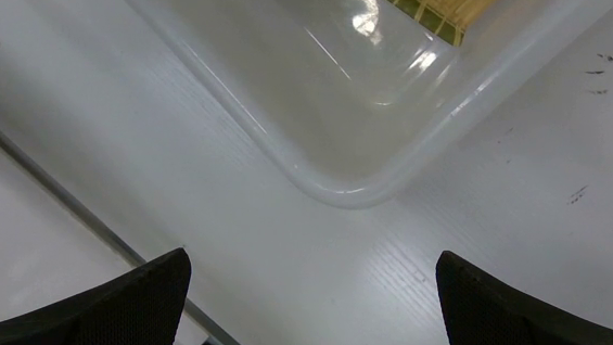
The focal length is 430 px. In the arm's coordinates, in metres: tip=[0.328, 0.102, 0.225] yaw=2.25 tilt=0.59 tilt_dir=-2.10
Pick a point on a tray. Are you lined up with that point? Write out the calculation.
Tray: at (346, 153)
Where the gripper would land: (352, 195)
Offset right in the image: about -0.012 m
Offset up in the image: about 0.014 m
Image right, in the arm's axes = (cos(yaw), sin(yaw)) = (cos(2.25), sin(2.25)) = (-0.628, 0.778)
Image up, in the arm's axes = (-sin(yaw), cos(yaw)) = (-0.778, -0.628)
Move = offset right * image right + offset up * image up = -0.012 * (-0.628, 0.778) + 0.014 * (-0.778, -0.628) = (-0.003, -0.018) m
Target = tip + move = (0.328, 0.102) + (-0.003, -0.018) = (0.325, 0.084) m
Distance to move = sqrt((-0.003)^2 + (-0.018)^2) = 0.018 m
Lined up (within 0.02 m)? 0.018 < 0.02, so yes
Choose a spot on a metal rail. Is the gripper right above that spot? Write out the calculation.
Metal rail: at (80, 207)
Where the gripper would land: (352, 195)
Offset right in the image: about -0.314 m
Offset up in the image: about -0.077 m
Image right, in the arm's axes = (cos(yaw), sin(yaw)) = (cos(2.25), sin(2.25)) = (-0.628, 0.778)
Image up, in the arm's axes = (-sin(yaw), cos(yaw)) = (-0.778, -0.628)
Move = offset right * image right + offset up * image up = -0.314 * (-0.628, 0.778) + (-0.077) * (-0.778, -0.628) = (0.257, -0.196) m
Target = tip + move = (0.328, 0.102) + (0.257, -0.196) = (0.585, -0.094) m
Distance to move = sqrt(0.257^2 + (-0.196)^2) = 0.323 m
Lined up (within 0.02 m)? 0.323 >= 0.02, so no
